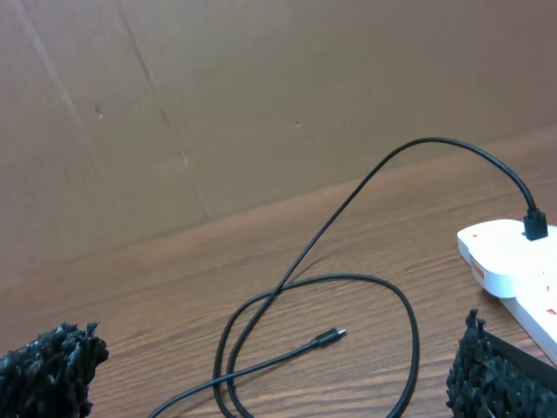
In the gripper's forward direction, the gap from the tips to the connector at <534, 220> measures 176 millimetres.
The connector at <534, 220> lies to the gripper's right.
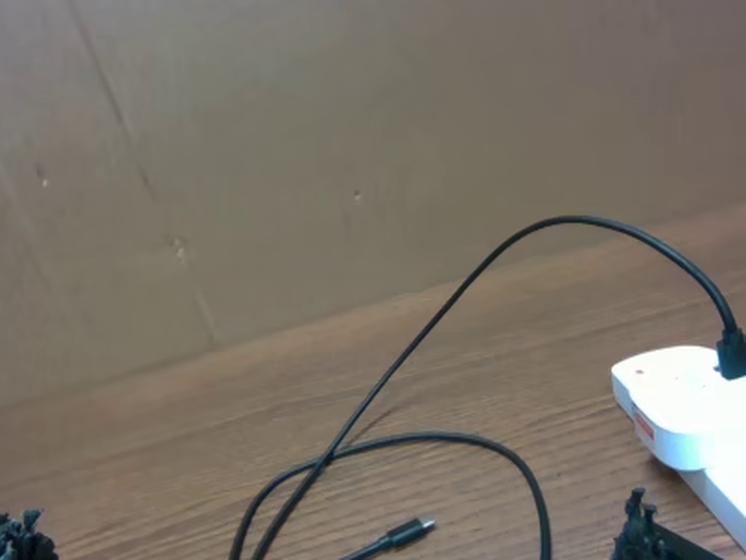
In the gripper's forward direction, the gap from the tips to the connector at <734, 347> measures 177 millimetres.
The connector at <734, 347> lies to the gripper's right.
